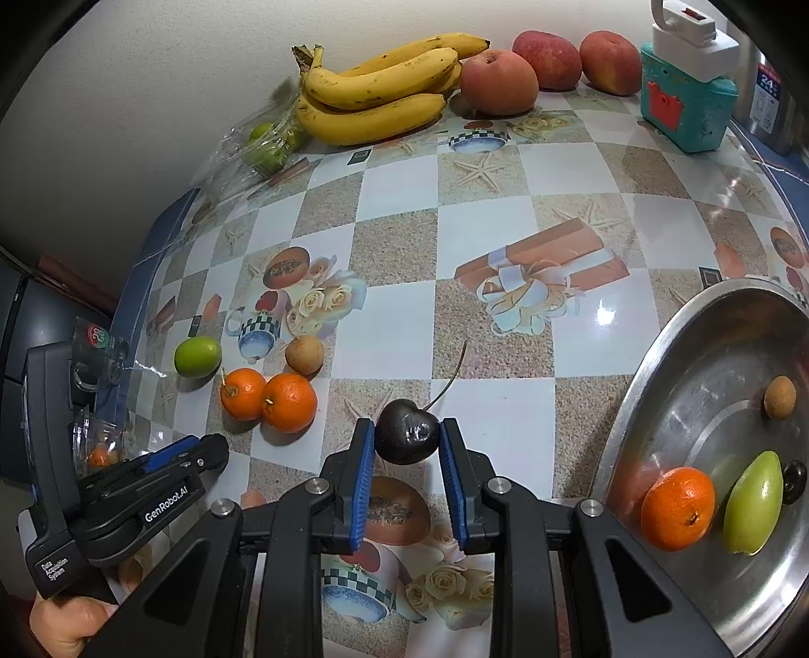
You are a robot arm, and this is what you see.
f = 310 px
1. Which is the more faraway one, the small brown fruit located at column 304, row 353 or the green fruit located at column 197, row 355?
the green fruit
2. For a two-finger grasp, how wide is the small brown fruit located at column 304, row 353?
2.4 cm
